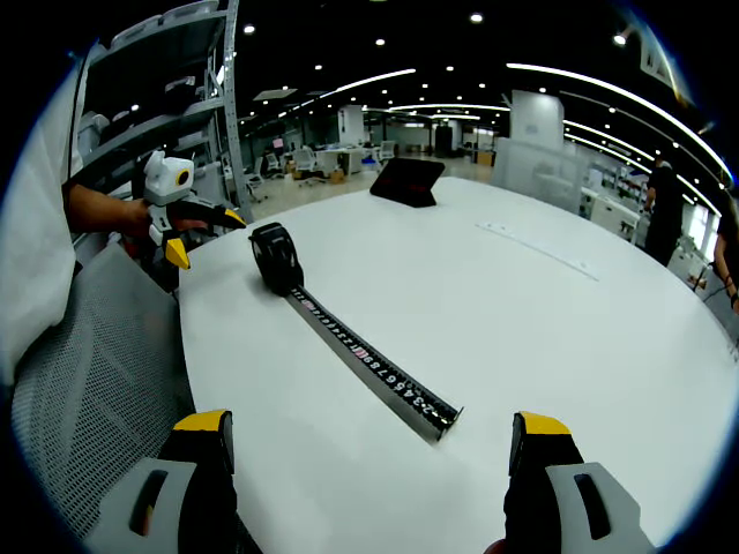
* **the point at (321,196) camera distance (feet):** 10.8
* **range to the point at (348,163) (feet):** 13.4
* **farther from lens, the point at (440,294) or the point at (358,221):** point at (358,221)
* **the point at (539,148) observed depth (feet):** 2.7
